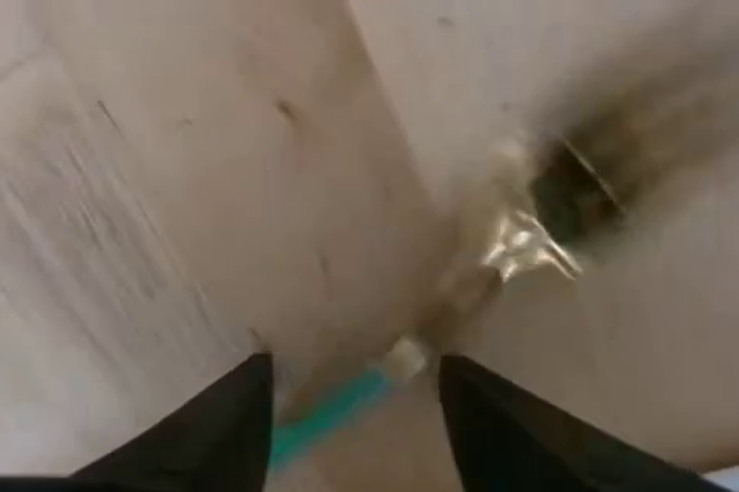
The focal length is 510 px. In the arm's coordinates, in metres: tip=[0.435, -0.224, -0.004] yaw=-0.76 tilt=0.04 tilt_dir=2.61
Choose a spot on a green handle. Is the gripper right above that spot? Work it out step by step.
Green handle: pixel (327, 417)
Going straight down, the gripper lands at: (362, 374)
Error right in the picture ≈ -0.007 m
Error up in the picture ≈ -0.013 m
Picture right, in the arm's axes = (cos(yaw), sin(yaw)) = (cos(-0.76), sin(-0.76)) = (0.725, -0.689)
Picture up, in the arm's axes = (-sin(yaw), cos(yaw)) = (0.689, 0.725)
Move = error right × picture right + error up × picture up = -0.007 × (0.725, -0.689) + (-0.013) × (0.689, 0.725) = (-0.014, -0.005) m
Goal = tip + move = (0.435, -0.224) + (-0.014, -0.005) = (0.421, -0.229) m
Distance to move = √((-0.014)² + (-0.005)²) = 0.015 m
Lined up (within 0.02 m)? 0.015 < 0.02, so yes
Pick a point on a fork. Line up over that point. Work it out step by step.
Fork: pixel (518, 250)
Going straight down, the gripper lands at: (362, 374)
Error right in the picture ≈ 0.029 m
Error up in the picture ≈ 0.028 m
Picture right, in the arm's axes = (cos(yaw), sin(yaw)) = (cos(-0.76), sin(-0.76)) = (0.725, -0.689)
Picture up, in the arm's axes = (-sin(yaw), cos(yaw)) = (0.689, 0.725)
Move = error right × picture right + error up × picture up = 0.029 × (0.725, -0.689) + 0.028 × (0.689, 0.725) = (0.040, 0.000) m
Goal = tip + move = (0.435, -0.224) + (0.040, 0.000) = (0.475, -0.224) m
Distance to move = √(0.040² + 0.000²) = 0.040 m
Lined up to begin with (within 0.02 m)? 0.040 ≥ 0.02, so no
